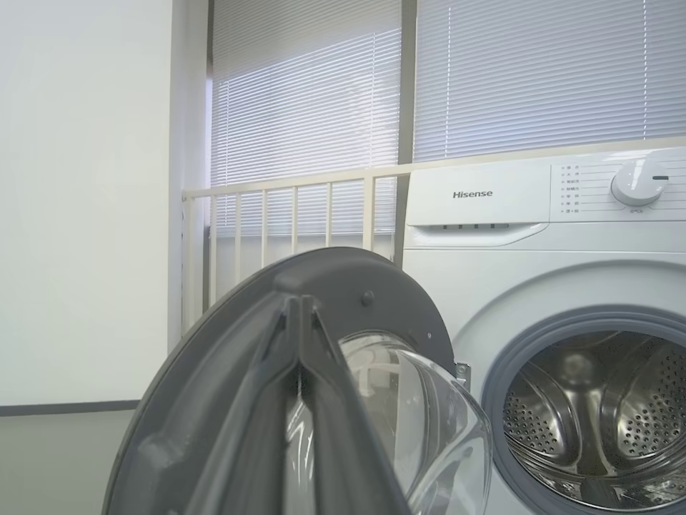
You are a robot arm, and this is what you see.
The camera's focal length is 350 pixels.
Quick one: how much further out is point column 385, row 95 than point column 454, row 202? Answer: 60.5 centimeters.
Please determine how far apart point column 625, row 166 and point column 454, row 202 are. Answer: 20.3 centimeters.
In three-dimensional space, how far apart are point column 486, row 287 and point column 545, row 437? Answer: 23.4 centimeters.
